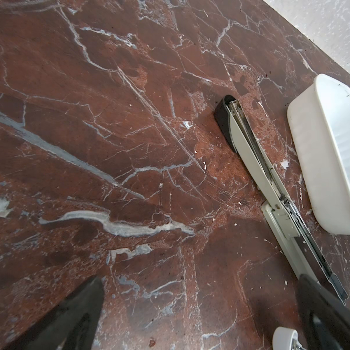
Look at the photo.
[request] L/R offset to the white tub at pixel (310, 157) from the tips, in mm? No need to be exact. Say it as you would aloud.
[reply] one hundred seventy-nine millimetres right
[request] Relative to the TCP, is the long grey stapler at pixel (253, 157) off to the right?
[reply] yes
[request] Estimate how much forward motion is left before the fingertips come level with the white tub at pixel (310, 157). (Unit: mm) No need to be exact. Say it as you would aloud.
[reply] two hundred twenty-two millimetres
